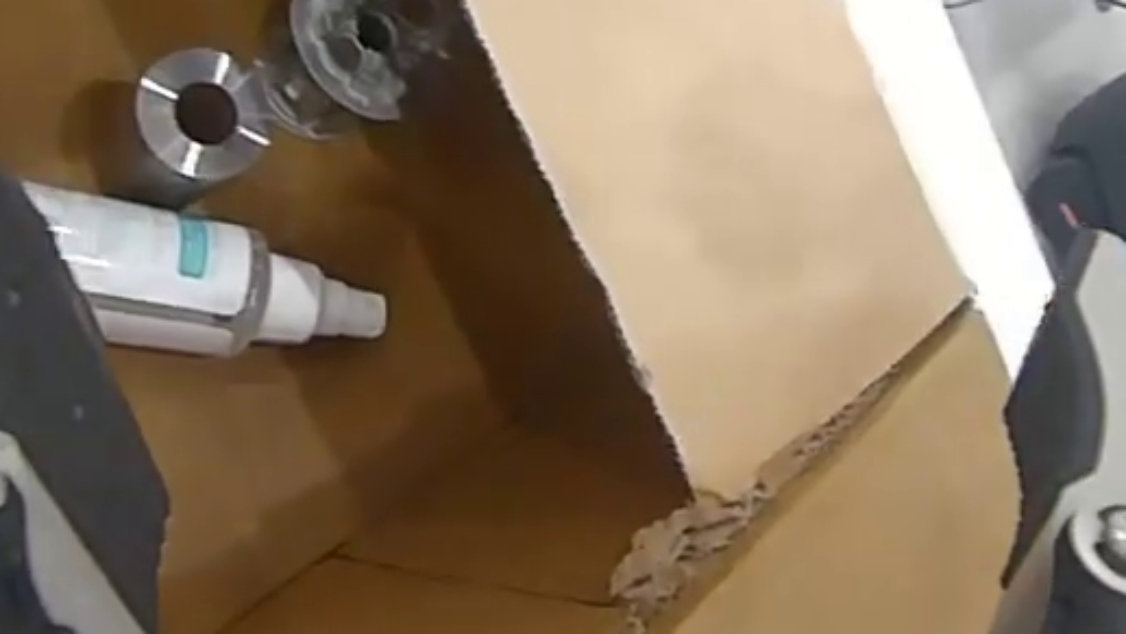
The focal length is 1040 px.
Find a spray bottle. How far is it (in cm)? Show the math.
Location: (177, 266)
Edge pixels: (185, 355), (212, 220)
Size in pixels = √((212 - 185)² + (355 - 220)²) = 138 px
Real size ≈ 3.9 cm
Depth = focal length × real size / size in pixels = 1040 × 3.9 / 138 = 29.4 cm
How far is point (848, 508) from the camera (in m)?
0.254
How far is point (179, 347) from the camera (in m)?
0.299
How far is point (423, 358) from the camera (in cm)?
36.9
